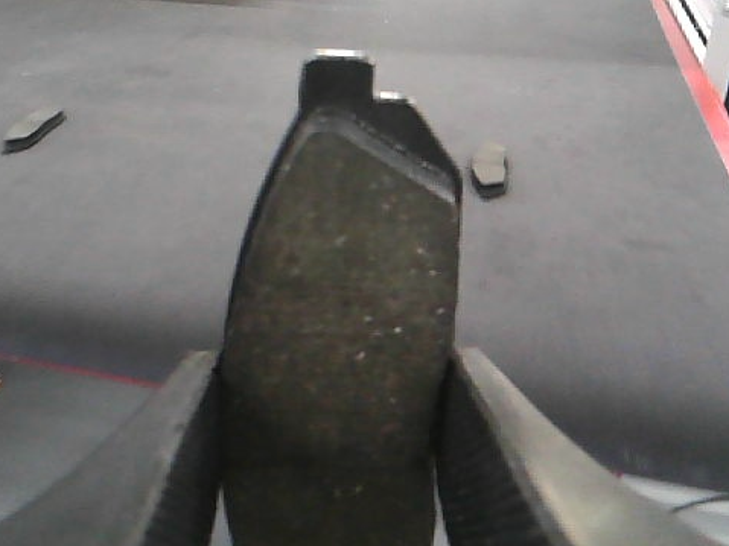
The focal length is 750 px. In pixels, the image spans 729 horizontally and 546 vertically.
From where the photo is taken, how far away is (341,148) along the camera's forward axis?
11.6cm

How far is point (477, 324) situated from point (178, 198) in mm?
327

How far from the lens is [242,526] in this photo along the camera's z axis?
0.424 feet

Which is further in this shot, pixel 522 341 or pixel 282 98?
pixel 282 98

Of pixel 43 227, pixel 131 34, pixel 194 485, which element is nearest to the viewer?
pixel 194 485

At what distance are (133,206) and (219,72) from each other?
38.9 cm

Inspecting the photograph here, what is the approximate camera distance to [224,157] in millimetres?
804

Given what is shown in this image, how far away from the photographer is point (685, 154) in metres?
0.830

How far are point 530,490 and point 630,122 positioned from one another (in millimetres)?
897

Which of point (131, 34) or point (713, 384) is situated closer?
point (713, 384)

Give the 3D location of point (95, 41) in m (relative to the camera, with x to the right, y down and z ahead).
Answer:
(-0.422, -0.362, 1.144)

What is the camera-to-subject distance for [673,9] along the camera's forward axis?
54.23 inches

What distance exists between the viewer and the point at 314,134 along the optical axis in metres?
0.114

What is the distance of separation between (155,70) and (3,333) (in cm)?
53.8

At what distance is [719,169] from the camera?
798mm

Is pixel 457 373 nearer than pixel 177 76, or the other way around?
pixel 457 373

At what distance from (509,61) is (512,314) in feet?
2.041

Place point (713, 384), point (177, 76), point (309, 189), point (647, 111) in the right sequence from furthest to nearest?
point (177, 76)
point (647, 111)
point (713, 384)
point (309, 189)

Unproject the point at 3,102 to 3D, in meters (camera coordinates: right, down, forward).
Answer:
(-0.457, -0.216, 0.928)

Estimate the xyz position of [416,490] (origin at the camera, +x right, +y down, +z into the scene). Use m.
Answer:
(0.008, 0.036, 0.130)

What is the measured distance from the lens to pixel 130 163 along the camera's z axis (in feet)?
2.594

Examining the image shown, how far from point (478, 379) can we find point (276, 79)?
0.960 m

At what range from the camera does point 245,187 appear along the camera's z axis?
0.746 meters
